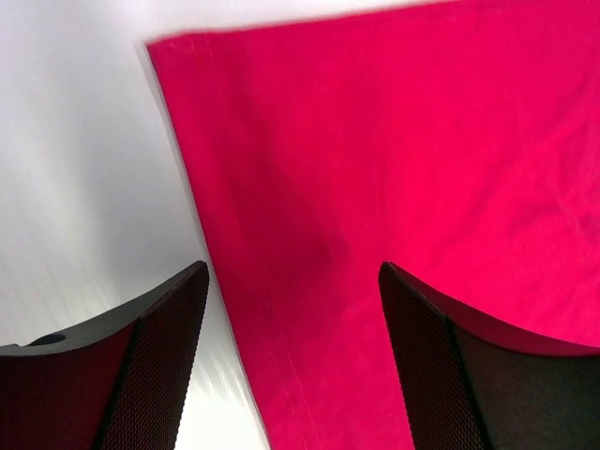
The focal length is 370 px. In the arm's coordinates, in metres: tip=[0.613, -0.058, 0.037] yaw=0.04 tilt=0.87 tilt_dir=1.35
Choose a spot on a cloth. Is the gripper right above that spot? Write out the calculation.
Cloth: pixel (424, 138)
Where the gripper would land: (282, 266)
Gap right in the picture ≈ 0.073 m
Gap up in the picture ≈ 0.061 m
Picture right, in the arm's axes = (cos(yaw), sin(yaw)) = (cos(0.04), sin(0.04)) = (0.999, 0.040)
Picture up, in the arm's axes = (-sin(yaw), cos(yaw)) = (-0.040, 0.999)
Move = gap right × picture right + gap up × picture up = 0.073 × (0.999, 0.040) + 0.061 × (-0.040, 0.999) = (0.070, 0.064) m
Target = tip + move = (0.613, -0.058) + (0.070, 0.064) = (0.683, 0.006) m
Distance to move = √(0.070² + 0.064²) = 0.095 m
Lined up (within 0.02 m)? 0.095 ≥ 0.02, so no
